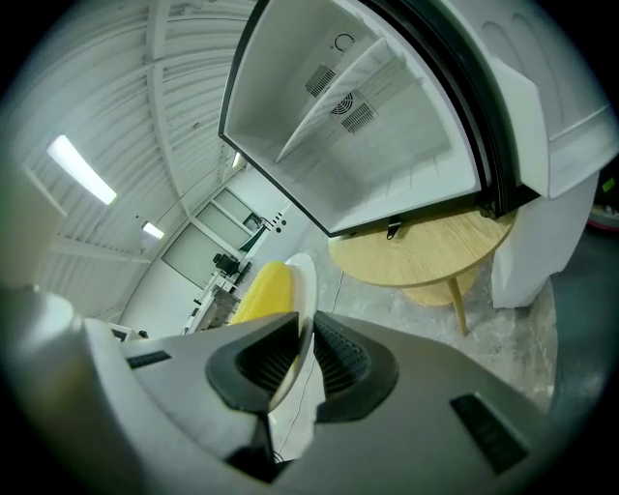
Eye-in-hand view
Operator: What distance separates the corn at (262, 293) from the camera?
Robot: around 13.1 cm
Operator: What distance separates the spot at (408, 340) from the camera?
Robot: around 6.2 cm
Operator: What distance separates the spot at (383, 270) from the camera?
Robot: around 27.6 cm
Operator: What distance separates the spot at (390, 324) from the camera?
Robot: around 78.1 cm
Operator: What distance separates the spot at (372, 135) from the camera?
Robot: around 33.8 cm
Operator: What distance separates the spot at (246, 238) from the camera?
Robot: around 500.0 cm
